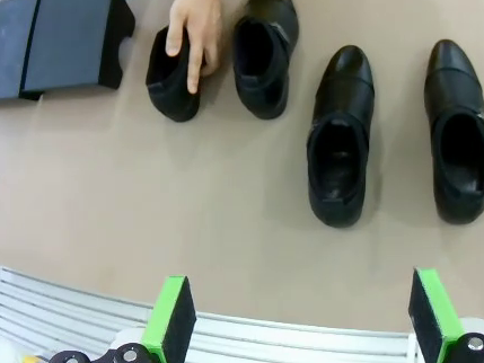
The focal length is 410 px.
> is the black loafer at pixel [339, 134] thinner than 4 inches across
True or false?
True.
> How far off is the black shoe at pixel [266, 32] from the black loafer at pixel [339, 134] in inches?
7.8 inches.
